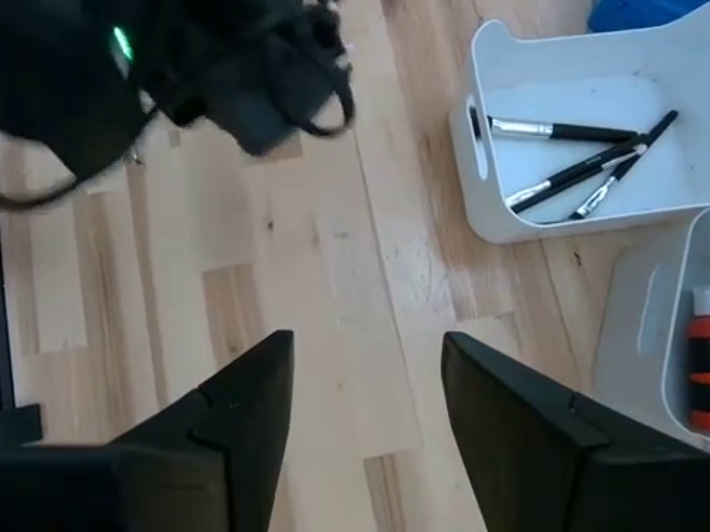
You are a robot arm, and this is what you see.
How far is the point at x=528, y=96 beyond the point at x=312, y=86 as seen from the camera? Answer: The point at x=528, y=96 is 0.189 metres farther back.
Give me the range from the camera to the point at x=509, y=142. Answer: It's roughly 0.380 metres from the lens.
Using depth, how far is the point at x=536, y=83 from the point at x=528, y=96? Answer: roughly 0.012 metres
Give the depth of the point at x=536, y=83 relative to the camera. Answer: 0.388 metres, roughly.
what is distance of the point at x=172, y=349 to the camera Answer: Close to 0.335 metres.
